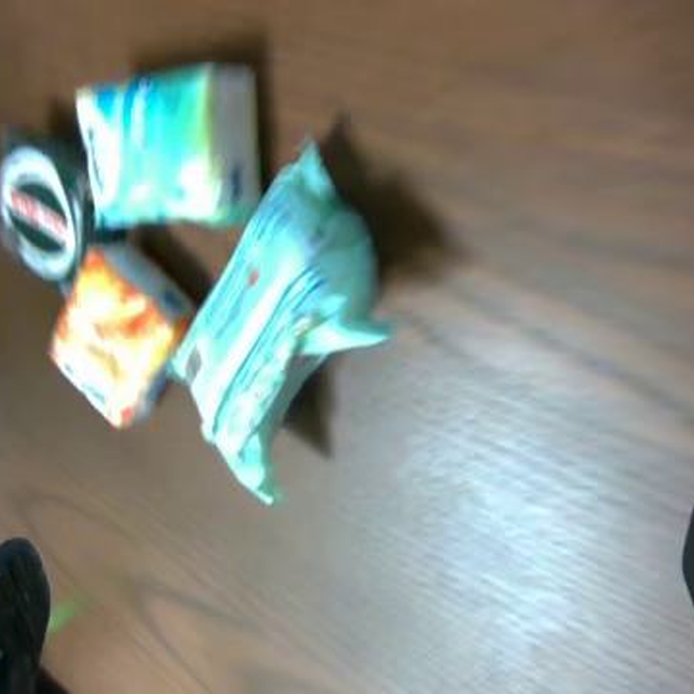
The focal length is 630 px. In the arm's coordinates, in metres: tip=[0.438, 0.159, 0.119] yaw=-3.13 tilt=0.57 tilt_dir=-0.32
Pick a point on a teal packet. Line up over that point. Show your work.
Teal packet: pixel (284, 311)
Going straight down, the gripper lands at: (557, 367)
Error right in the image: about -0.079 m
Error up in the image: about 0.016 m
Image right, in the arm's axes = (cos(yaw), sin(yaw)) = (cos(-3.13), sin(-3.13)) = (-1.000, -0.012)
Image up, in the arm's axes = (-sin(yaw), cos(yaw)) = (0.012, -1.000)
Move = error right * image right + error up * image up = -0.079 * (-1.000, -0.012) + 0.016 * (0.012, -1.000) = (0.079, -0.015) m
Target = tip + move = (0.438, 0.159) + (0.079, -0.015) = (0.517, 0.144) m
Distance to move = sqrt(0.079^2 + (-0.015)^2) = 0.080 m
Lined up to begin with (within 0.02 m)? 0.080 >= 0.02, so no
